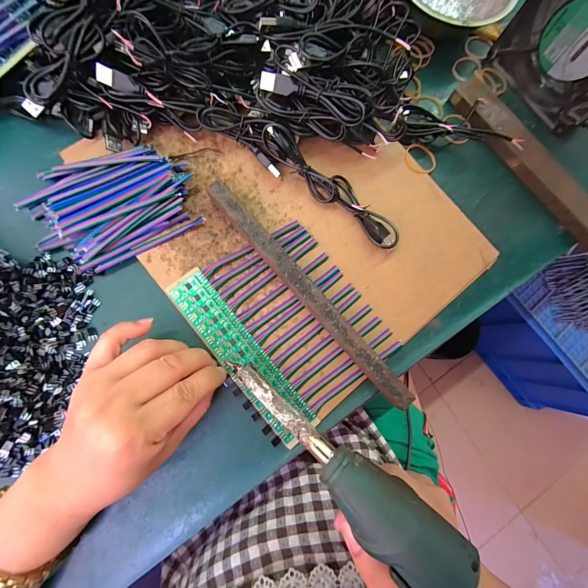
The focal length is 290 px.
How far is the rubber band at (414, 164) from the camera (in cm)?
28.7
